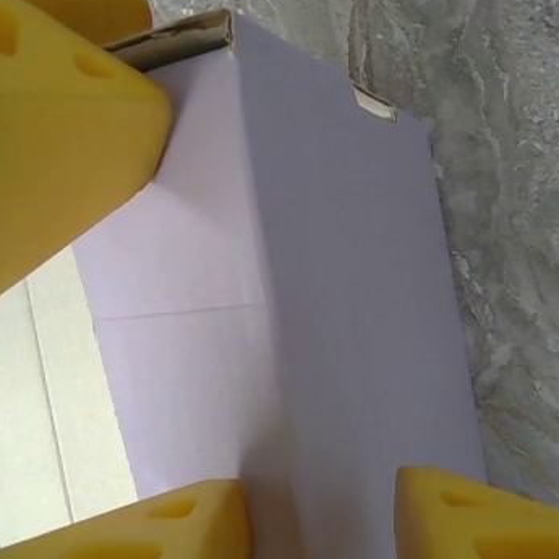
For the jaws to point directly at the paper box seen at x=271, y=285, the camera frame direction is up.
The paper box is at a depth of 9 cm.
